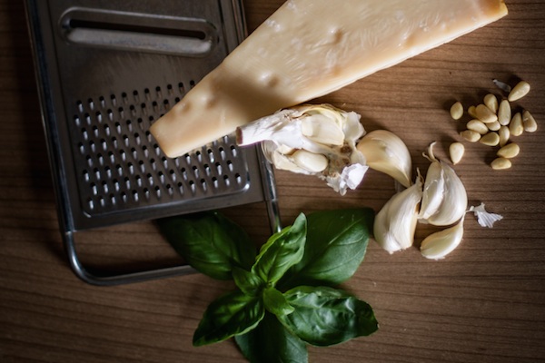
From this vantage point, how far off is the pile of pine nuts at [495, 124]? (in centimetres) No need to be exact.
42 cm

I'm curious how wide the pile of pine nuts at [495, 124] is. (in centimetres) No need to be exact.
4 cm

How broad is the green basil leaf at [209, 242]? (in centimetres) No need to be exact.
3 cm

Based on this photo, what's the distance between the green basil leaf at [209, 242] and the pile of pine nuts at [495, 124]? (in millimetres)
144 mm

